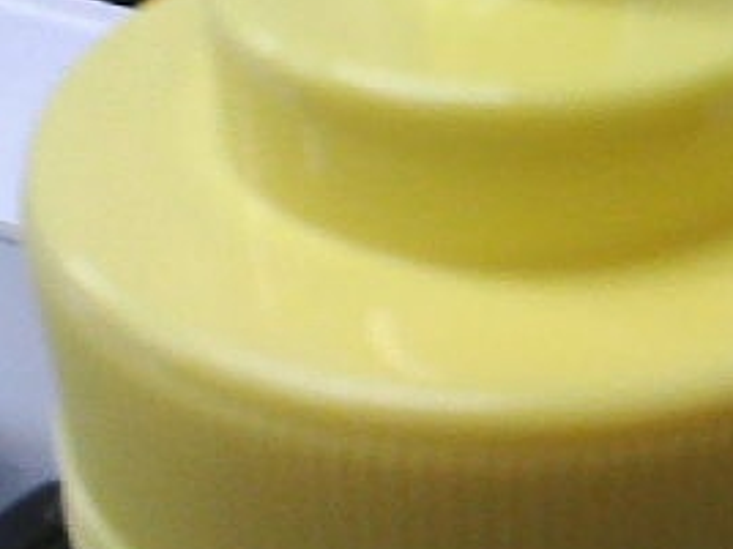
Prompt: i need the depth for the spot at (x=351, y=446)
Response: about 6.6 cm

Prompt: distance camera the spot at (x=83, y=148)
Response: about 8.5 cm

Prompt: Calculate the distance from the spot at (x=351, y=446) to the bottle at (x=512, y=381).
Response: about 0.8 cm

